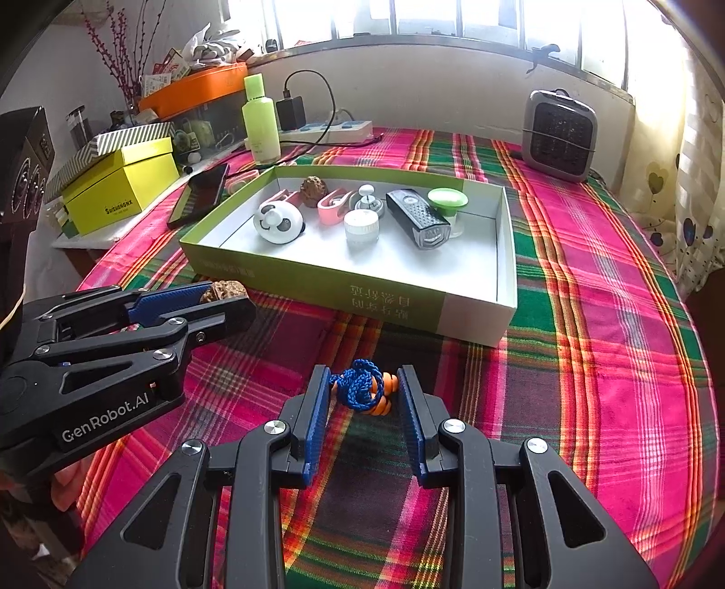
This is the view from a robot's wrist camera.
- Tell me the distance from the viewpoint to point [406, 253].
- About 204 mm
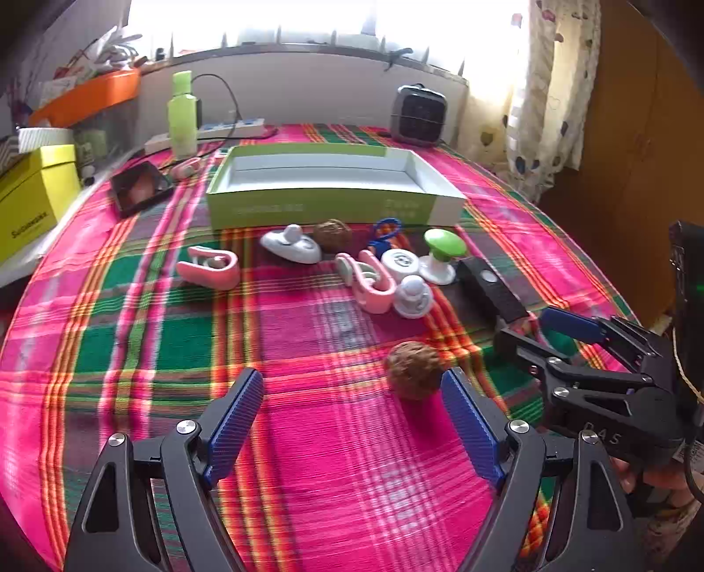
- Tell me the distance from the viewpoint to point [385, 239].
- About 192 mm
